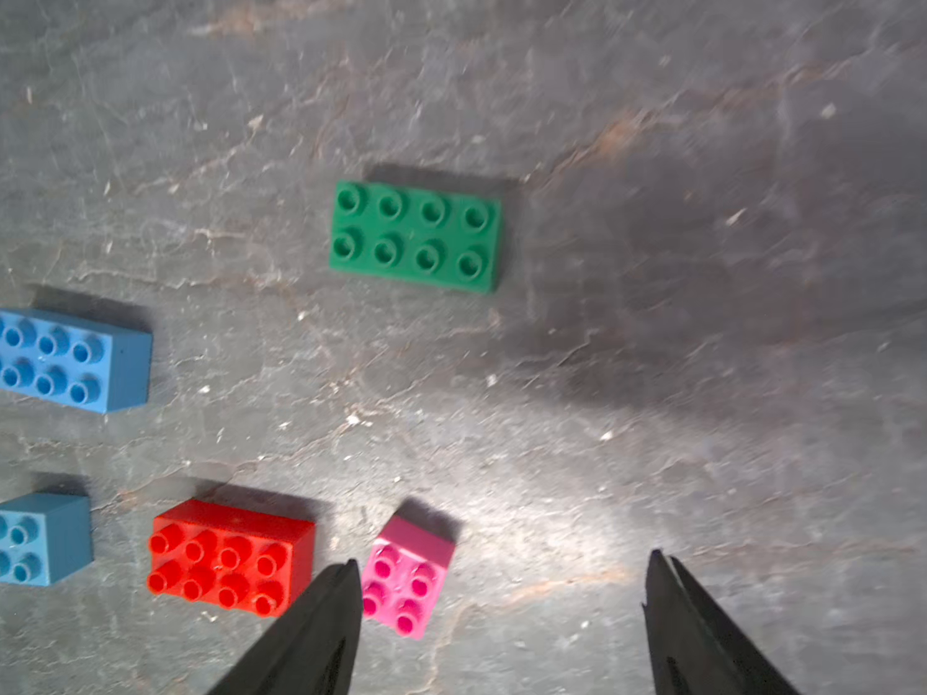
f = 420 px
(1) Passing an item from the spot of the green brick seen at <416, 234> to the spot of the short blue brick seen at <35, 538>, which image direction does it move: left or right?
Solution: left
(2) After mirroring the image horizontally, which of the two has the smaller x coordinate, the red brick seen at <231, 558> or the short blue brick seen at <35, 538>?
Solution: the red brick
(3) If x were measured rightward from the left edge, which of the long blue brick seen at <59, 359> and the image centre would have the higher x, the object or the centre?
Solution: the centre
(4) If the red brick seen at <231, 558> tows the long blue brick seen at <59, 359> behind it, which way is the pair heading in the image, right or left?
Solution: right
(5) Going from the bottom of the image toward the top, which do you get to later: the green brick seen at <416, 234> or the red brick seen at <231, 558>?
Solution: the green brick
